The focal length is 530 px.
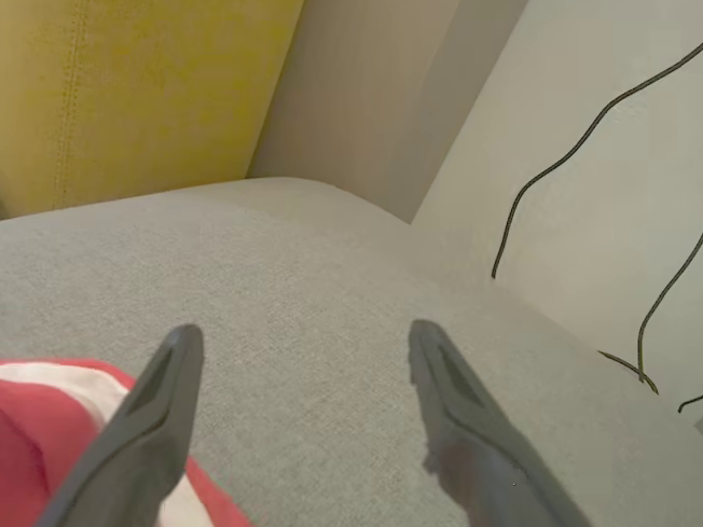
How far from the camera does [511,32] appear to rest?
29.99 inches

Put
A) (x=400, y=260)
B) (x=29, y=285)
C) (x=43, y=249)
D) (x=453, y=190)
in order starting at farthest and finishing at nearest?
1. (x=453, y=190)
2. (x=400, y=260)
3. (x=43, y=249)
4. (x=29, y=285)

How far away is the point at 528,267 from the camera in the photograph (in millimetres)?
826

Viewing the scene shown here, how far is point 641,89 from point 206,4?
0.532 m

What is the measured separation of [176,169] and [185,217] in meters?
0.192

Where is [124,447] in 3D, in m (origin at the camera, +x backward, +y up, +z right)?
(-0.074, -0.027, -0.034)

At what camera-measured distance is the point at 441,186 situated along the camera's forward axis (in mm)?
872

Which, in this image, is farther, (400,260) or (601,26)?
(601,26)

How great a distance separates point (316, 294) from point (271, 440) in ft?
0.475

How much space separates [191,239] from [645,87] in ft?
1.973

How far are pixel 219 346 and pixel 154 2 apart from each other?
32.4cm

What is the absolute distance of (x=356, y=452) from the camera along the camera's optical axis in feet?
0.863

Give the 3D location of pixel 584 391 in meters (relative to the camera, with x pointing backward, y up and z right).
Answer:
(-0.415, -0.099, 0.178)

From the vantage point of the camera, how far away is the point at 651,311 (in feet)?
2.424

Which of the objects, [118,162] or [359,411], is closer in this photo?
[359,411]

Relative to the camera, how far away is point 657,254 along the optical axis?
723mm

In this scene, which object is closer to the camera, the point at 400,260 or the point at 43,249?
the point at 43,249

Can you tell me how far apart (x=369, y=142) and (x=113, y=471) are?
1.970 feet

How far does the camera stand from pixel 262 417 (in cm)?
25.5

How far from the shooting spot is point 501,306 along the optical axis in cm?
48.3

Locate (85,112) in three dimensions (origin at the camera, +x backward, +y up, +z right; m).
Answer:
(-0.450, 0.133, -0.234)

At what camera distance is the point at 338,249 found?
455mm

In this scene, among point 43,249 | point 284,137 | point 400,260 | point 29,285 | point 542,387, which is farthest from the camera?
point 284,137
